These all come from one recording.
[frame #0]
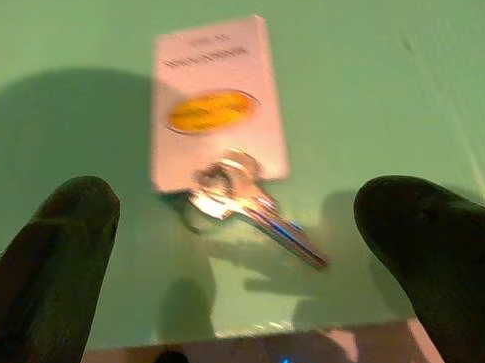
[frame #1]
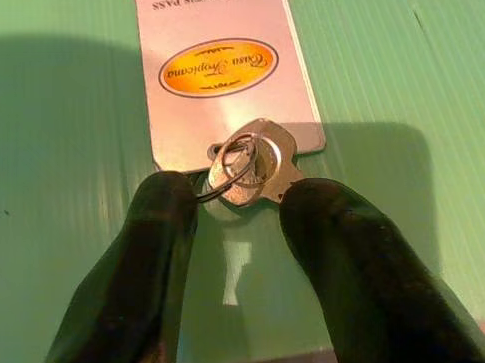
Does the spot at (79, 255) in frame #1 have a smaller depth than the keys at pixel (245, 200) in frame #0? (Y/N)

Y

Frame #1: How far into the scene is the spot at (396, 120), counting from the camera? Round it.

12 centimeters

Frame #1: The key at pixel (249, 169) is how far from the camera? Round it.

11 centimeters

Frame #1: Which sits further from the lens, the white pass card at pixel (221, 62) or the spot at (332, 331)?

the white pass card at pixel (221, 62)

